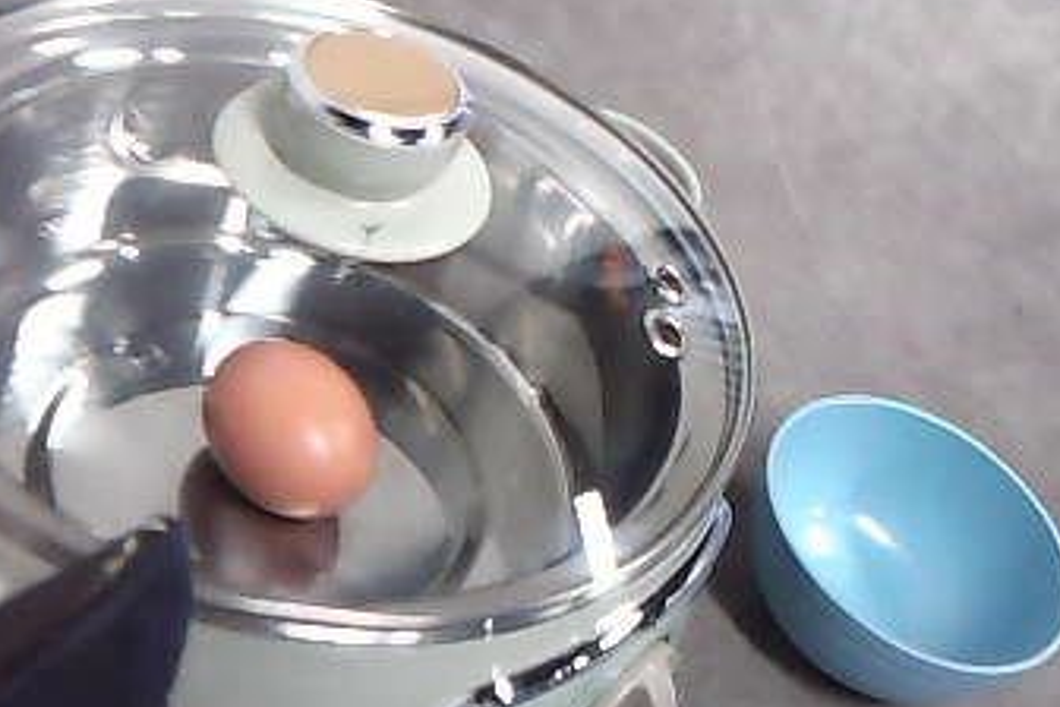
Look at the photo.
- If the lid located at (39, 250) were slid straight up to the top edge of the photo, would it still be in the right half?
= no
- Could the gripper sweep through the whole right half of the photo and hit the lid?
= no
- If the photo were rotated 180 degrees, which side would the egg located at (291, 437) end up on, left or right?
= right
